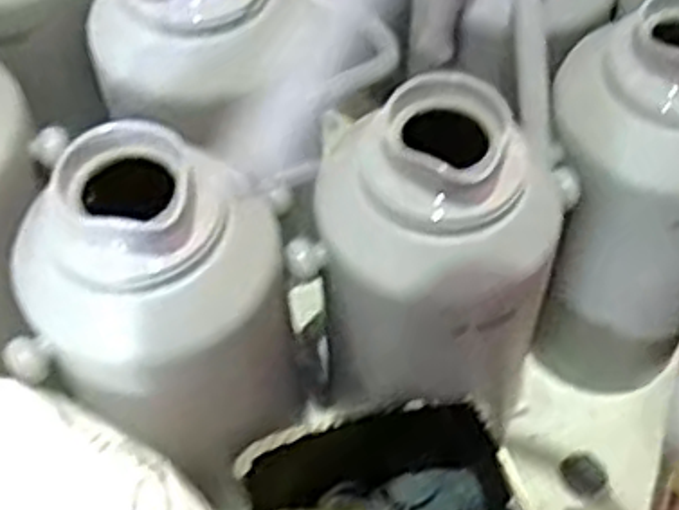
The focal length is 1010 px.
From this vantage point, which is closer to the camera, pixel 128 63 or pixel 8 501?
pixel 8 501

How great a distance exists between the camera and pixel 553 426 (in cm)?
89.3

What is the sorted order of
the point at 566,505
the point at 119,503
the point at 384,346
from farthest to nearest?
the point at 566,505 → the point at 384,346 → the point at 119,503

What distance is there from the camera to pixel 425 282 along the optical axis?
602 mm

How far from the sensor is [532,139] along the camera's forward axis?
681mm

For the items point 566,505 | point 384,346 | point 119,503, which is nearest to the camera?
point 119,503

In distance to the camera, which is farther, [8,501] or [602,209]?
[602,209]

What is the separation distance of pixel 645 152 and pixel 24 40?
46.7 centimetres

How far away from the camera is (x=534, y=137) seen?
68.2 centimetres

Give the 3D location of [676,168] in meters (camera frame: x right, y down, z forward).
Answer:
(0.211, -0.054, 0.618)

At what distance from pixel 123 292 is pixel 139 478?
0.105 metres

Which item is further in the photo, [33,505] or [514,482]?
[514,482]

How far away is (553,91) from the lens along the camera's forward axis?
0.682 meters

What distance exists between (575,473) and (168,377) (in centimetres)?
36.8

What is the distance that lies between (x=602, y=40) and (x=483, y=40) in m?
0.113

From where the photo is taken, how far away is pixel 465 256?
23.11 inches

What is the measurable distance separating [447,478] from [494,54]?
12.68 inches

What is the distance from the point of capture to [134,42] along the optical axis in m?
0.695

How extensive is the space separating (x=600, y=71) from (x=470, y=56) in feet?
0.426

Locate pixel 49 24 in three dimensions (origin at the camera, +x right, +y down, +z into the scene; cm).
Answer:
(-21.8, -17.4, 78.5)

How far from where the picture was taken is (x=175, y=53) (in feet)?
2.268

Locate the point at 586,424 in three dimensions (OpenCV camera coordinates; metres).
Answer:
(0.216, 0.149, 0.872)

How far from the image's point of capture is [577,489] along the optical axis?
0.810m
